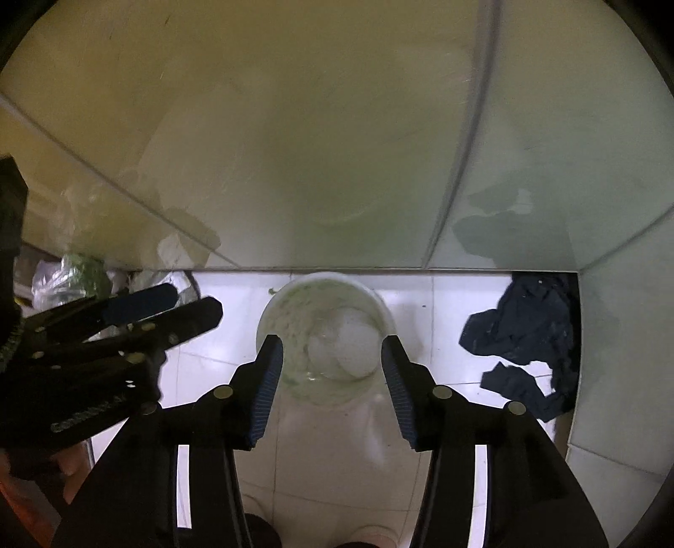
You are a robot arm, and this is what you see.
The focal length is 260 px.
What's the z-distance of point (452,204) from the camera?
216 millimetres
Under 300 millimetres from the camera, point (153,166)? Yes or no?
yes
please estimate depth for point (143,223)
290 millimetres
How much is the distance from point (452,204) to point (153,166)?
276 millimetres
Under 200 millimetres from the camera, point (363,266)? Yes or no?
no
What is the direct line distance between point (459,119) and point (143,223)?
381 millimetres
Please tell me the depth of point (238,401) as seen from the camera.
74 millimetres
Compute the depth of point (459,119) in camera coordinates.
120 millimetres
